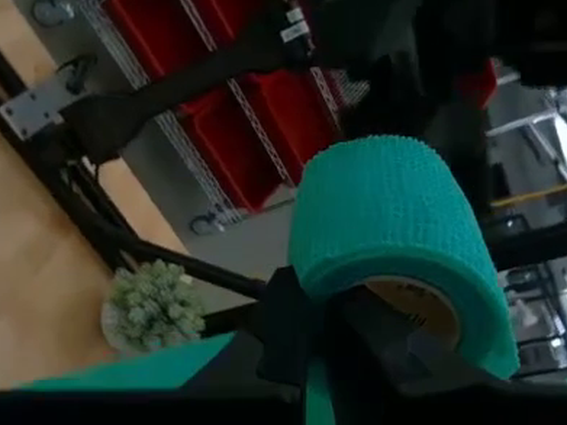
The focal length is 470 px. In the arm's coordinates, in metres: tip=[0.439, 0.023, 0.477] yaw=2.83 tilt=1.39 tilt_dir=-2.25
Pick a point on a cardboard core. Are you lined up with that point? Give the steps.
Cardboard core: pixel (428, 306)
Spot straight below the gripper: (311, 286)
Offset right in the picture ≈ 0.002 m
Offset up in the picture ≈ -0.012 m
Picture right, in the arm's axes = (cos(yaw), sin(yaw)) = (cos(2.83), sin(2.83)) = (-0.952, 0.307)
Picture up, in the arm's axes = (-sin(yaw), cos(yaw)) = (-0.307, -0.952)
Move = offset right · picture right + offset up · picture up = 0.002 · (-0.952, 0.307) + (-0.012) · (-0.307, -0.952) = (0.002, 0.012) m
New position = tip + move = (0.439, 0.023) + (0.002, 0.012) = (0.441, 0.035) m
Distance to move = √(0.002² + 0.012²) = 0.012 m
Lined up (within 0.02 m)? 0.012 < 0.02, so yes
